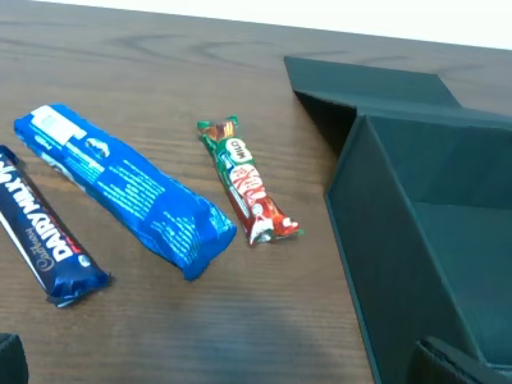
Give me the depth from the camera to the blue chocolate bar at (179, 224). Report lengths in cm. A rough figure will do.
Somewhere near 26 cm.

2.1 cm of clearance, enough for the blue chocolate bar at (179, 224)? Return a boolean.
false

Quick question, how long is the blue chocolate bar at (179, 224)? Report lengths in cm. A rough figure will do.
My estimate is 17 cm.

